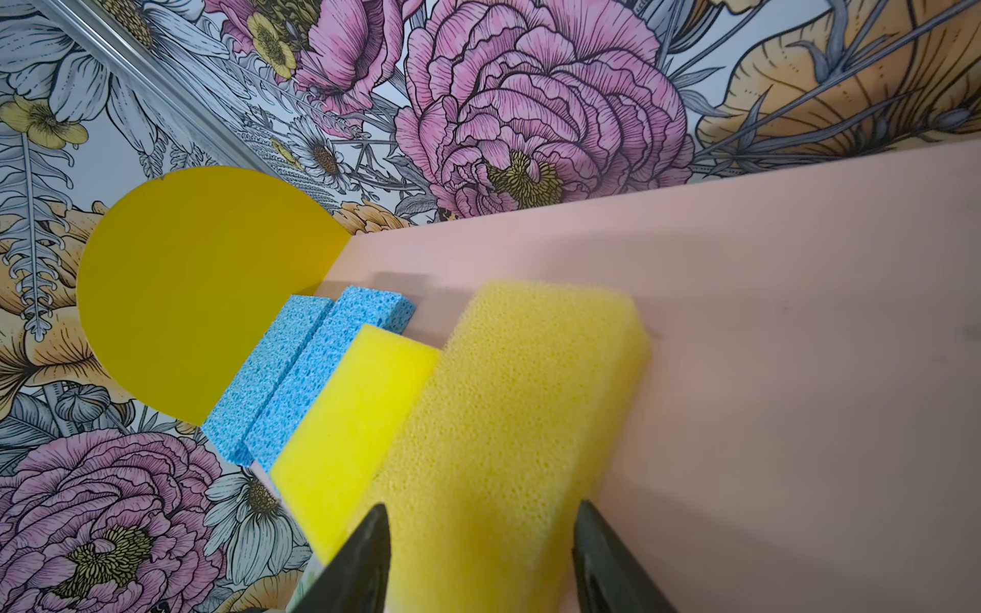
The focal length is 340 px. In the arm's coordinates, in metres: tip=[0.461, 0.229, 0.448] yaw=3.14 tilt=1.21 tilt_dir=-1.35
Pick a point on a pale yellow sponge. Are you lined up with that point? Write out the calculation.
Pale yellow sponge: at (495, 463)
Where the gripper would land if it went straight down: (495, 528)
Offset right in the image ~ 0.001 m
Offset up in the image ~ 0.017 m
Image right, in the arm's axes = (cos(yaw), sin(yaw)) = (cos(3.14), sin(3.14)) = (-1.000, 0.002)
Image up, in the arm's axes = (-sin(yaw), cos(yaw)) = (-0.002, -1.000)
Move = offset right * image right + offset up * image up = 0.001 * (-1.000, 0.002) + 0.017 * (-0.002, -1.000) = (-0.001, -0.017) m
Goal = tip + move = (0.461, 0.229) + (-0.001, -0.017) = (0.460, 0.212) m
Distance to move = sqrt((-0.001)**2 + (-0.017)**2) = 0.017 m
Lined up (within 0.02 m)? 0.017 < 0.02, so yes
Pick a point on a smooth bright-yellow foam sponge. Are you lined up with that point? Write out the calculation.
Smooth bright-yellow foam sponge: at (328, 463)
Where the gripper would land if it went straight down: (495, 528)
Offset right in the image ~ -0.084 m
Offset up in the image ~ 0.032 m
Image right, in the arm's axes = (cos(yaw), sin(yaw)) = (cos(3.14), sin(3.14)) = (-1.000, 0.002)
Image up, in the arm's axes = (-sin(yaw), cos(yaw)) = (-0.002, -1.000)
Move = offset right * image right + offset up * image up = -0.084 * (-1.000, 0.002) + 0.032 * (-0.002, -1.000) = (0.084, -0.032) m
Goal = tip + move = (0.461, 0.229) + (0.084, -0.032) = (0.545, 0.197) m
Distance to move = sqrt(0.084**2 + (-0.032)**2) = 0.090 m
Lined up (within 0.02 m)? 0.090 >= 0.02, so no
